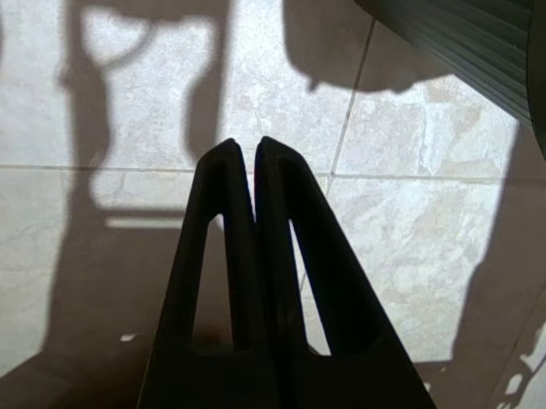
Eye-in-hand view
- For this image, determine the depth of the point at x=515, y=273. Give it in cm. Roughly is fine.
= 74
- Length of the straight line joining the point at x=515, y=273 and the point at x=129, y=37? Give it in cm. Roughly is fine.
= 50
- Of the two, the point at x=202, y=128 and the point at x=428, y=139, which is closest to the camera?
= point at x=202, y=128
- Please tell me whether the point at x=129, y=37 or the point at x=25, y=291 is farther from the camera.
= point at x=25, y=291
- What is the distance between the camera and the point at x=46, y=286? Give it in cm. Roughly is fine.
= 55
